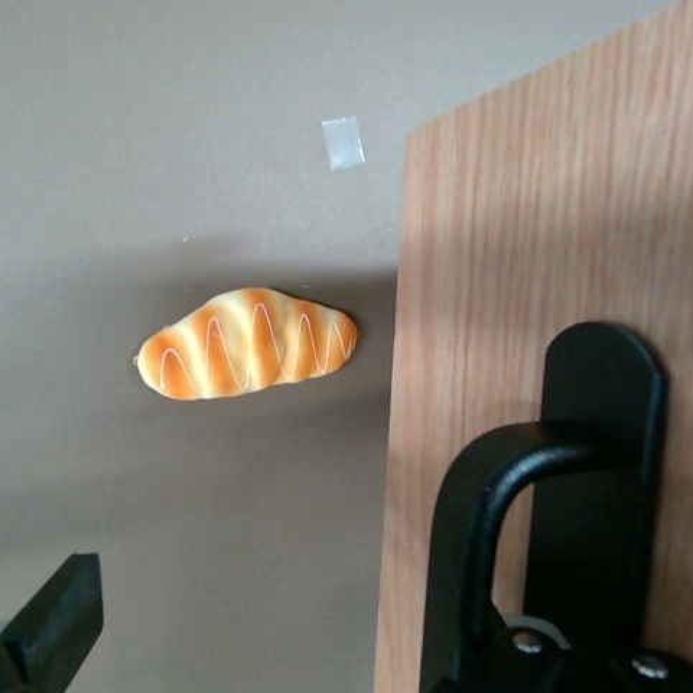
Input: Compute the lateral displacement of the orange-striped bread roll from the center of the fingertips. (Unit: centimeters) Round it.
Output: 2 left
